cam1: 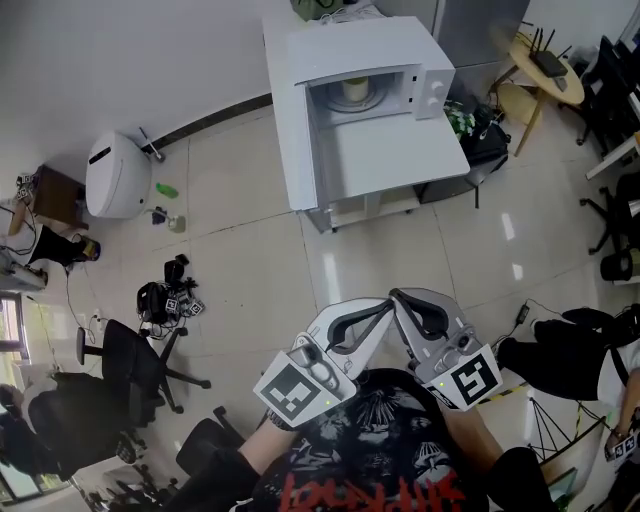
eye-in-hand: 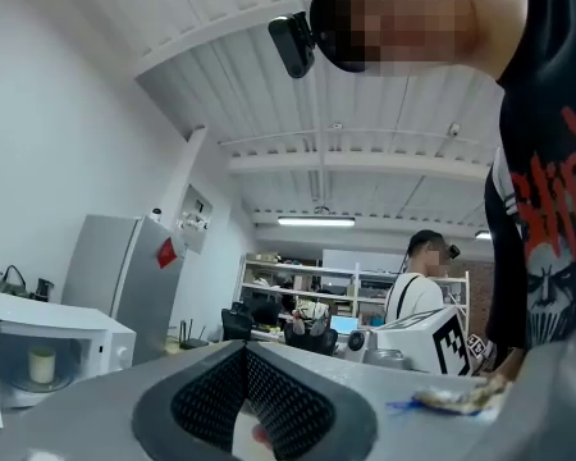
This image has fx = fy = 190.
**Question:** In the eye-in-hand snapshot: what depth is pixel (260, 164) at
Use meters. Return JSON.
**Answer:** {"estimate_m": 2.30}

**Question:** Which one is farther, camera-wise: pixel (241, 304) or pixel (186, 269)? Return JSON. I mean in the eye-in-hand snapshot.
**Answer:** {"estimate": "pixel (241, 304)"}

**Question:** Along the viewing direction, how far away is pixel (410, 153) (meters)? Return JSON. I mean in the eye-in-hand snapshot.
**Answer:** {"estimate_m": 1.96}

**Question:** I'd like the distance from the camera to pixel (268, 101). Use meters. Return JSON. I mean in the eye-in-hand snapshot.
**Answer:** {"estimate_m": 1.66}

